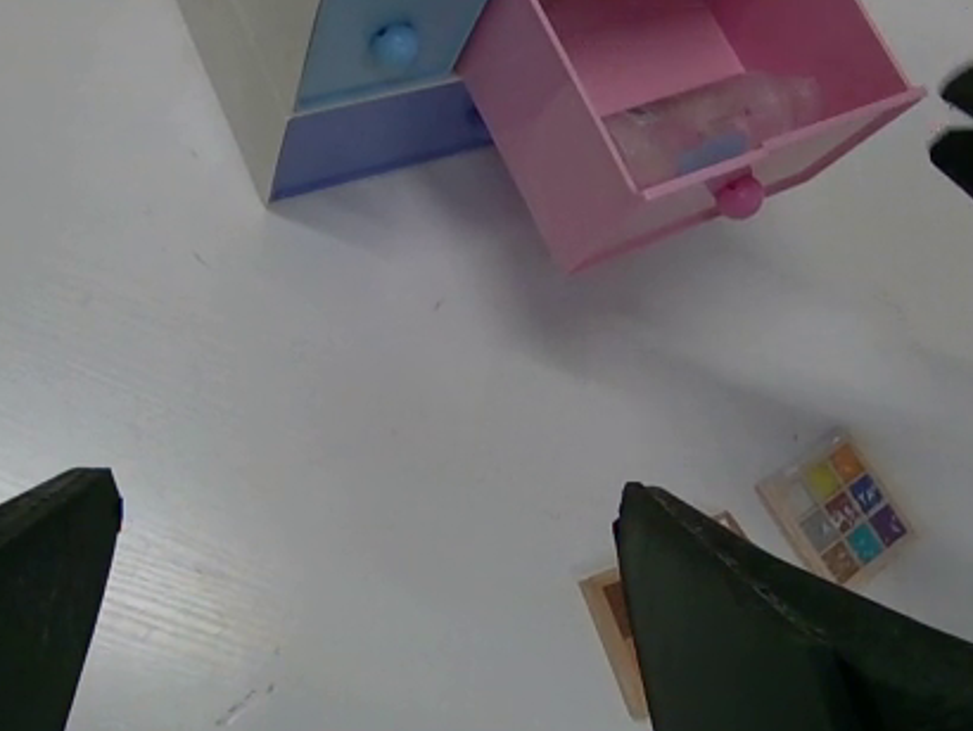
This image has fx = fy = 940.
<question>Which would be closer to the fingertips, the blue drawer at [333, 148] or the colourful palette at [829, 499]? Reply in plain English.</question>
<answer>That's the blue drawer.</answer>
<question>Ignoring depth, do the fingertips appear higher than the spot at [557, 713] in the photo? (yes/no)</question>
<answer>Yes.</answer>
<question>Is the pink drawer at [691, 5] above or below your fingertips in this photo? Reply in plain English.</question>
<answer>The pink drawer at [691, 5] appears above the fingertips in the photo.</answer>
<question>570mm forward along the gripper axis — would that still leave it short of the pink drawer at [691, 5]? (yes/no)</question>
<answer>no</answer>
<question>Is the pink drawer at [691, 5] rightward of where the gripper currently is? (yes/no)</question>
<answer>yes</answer>
